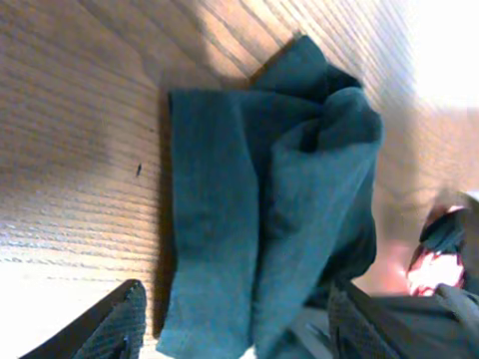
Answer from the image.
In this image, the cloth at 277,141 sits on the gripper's right.
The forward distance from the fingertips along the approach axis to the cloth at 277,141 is 4.2 inches.
